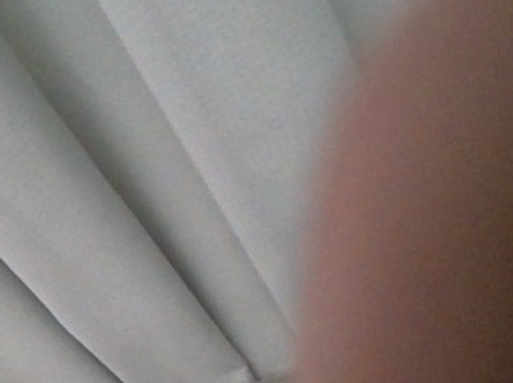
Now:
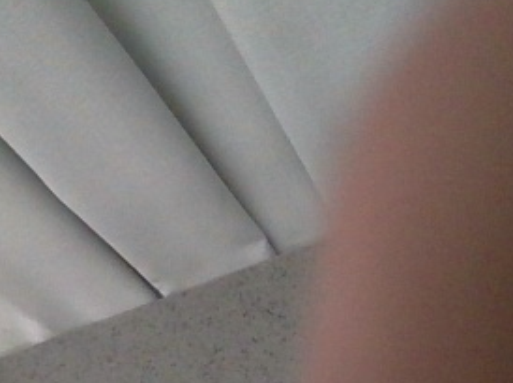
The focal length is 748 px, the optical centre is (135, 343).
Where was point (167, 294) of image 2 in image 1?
out of view
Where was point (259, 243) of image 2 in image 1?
[240, 370]
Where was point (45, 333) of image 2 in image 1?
out of view
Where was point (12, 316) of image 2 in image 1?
out of view
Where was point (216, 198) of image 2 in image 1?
[203, 331]
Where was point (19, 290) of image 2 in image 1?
out of view
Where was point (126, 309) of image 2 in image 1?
out of view
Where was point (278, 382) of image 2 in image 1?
out of view
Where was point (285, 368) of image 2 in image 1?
out of view
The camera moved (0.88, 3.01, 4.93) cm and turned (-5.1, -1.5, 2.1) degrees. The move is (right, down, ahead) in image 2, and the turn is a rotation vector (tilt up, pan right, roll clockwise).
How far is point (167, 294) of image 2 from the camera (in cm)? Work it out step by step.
Match in image 1: out of view, so can't triangulate
Depth: about 48.7 cm
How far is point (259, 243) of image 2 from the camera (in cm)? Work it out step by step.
Match in image 1: (240, 370)
Lens distortion: small
Corrected for the turn = (240, 370) rotated by (5.1, 1.5, -2.1) degrees = (260, 299)
Parallax in y = 299 - 243 = 56 px
Pixels from centre = 299 - 343 = -44 px
Depth = (focal length * move down - pixels from centre * move ahead) / parallax = (748 * 3.01 - (-44) * 4.93) / 56 = (2251.48 - (-216.92)) / 56 = 2468.4 / 56 = 44.1 cm
